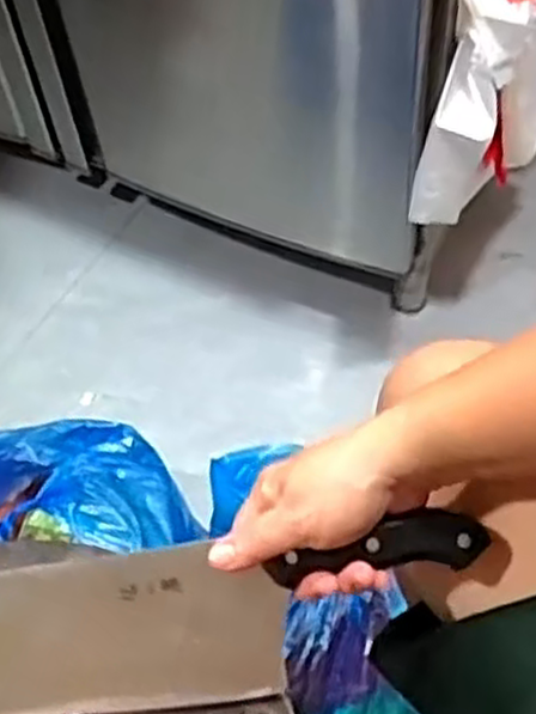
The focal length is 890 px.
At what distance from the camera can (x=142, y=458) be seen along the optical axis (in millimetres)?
1156

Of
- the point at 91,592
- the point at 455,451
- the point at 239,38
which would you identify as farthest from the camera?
the point at 239,38

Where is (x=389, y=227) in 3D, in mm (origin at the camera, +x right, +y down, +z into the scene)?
(192, -206, 1392)

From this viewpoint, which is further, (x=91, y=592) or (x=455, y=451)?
(x=91, y=592)

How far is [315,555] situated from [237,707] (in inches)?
3.59

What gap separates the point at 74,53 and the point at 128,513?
754mm

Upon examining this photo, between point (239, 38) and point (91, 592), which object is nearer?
point (91, 592)

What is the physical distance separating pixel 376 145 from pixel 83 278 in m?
0.626

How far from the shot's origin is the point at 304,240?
147.3 cm

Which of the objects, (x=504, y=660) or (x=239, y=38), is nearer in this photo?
(x=504, y=660)

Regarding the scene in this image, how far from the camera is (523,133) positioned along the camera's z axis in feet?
3.991

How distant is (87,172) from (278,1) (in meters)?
0.635

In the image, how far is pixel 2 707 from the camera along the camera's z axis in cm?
50.3

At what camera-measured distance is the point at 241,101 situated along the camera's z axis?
1.315m

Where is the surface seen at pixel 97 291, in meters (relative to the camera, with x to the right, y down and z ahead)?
(-0.311, -0.123, 1.621)

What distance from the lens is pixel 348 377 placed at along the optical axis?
1540 millimetres

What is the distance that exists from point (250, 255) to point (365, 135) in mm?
537

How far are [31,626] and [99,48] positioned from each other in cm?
107.1

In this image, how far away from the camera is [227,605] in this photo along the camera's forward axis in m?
0.505

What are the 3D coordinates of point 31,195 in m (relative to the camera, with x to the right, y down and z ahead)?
(-0.517, -0.356, 1.923)

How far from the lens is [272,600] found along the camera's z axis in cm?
50.4

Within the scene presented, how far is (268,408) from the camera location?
4.942ft

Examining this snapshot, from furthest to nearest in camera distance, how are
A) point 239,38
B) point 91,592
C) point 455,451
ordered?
point 239,38
point 91,592
point 455,451
